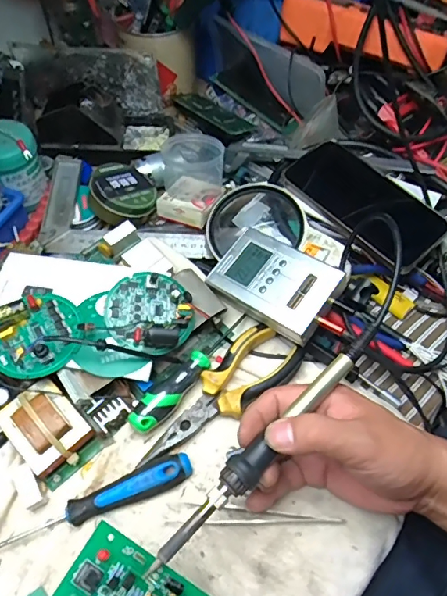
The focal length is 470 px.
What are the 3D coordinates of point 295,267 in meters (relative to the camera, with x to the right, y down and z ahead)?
(0.062, -0.026, 0.399)

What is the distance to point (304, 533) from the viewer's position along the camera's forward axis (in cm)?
34.0

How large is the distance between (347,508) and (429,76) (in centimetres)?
42.0

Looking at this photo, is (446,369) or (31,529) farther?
(446,369)

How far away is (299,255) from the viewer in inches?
15.88

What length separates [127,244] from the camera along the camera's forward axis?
17.61 inches

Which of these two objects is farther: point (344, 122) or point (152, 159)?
point (344, 122)

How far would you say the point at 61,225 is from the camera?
46.8cm

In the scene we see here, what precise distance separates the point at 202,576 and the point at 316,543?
84mm

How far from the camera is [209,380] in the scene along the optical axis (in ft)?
1.237

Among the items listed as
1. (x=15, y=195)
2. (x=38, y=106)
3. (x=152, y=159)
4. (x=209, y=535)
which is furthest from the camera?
(x=38, y=106)

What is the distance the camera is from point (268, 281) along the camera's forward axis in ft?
1.310

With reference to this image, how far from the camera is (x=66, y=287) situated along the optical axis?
39.5cm

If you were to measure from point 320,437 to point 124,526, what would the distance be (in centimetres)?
16.7

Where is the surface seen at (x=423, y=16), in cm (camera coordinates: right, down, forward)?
(21.6, -30.3, 49.9)

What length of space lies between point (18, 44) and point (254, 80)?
265mm

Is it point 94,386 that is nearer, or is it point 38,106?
point 94,386

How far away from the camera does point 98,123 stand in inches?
20.55

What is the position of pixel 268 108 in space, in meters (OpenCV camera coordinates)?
(0.054, -0.224, 0.555)

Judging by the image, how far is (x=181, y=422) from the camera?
14.54 inches

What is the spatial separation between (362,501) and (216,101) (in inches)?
19.35

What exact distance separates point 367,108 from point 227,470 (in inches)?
16.23

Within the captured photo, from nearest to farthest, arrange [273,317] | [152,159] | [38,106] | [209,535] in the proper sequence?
[209,535] < [273,317] < [152,159] < [38,106]
